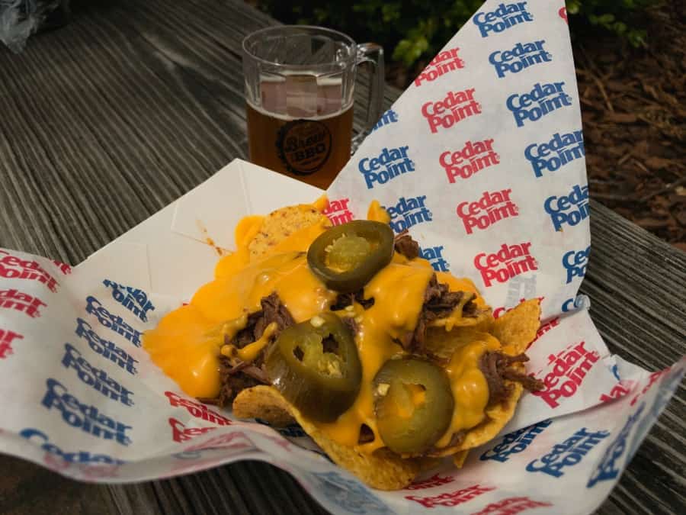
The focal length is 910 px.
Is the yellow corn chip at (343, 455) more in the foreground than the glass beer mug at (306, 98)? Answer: Yep.
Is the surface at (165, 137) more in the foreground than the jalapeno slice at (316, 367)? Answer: Nope.
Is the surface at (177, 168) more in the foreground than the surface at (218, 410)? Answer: Nope.
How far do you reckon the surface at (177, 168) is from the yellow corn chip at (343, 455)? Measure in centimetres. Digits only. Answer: 25.0
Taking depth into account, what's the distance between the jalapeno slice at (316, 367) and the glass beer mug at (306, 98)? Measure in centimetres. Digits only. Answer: 16.8
